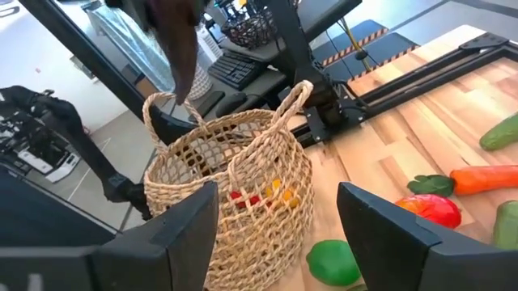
If the frame stays fixed, which way must the picture move to put the carrot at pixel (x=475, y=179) in the centre, right or left? left
From the wrist camera's view, on which side of the gripper, right or left, could another object sit without sharing the carrot's side? left
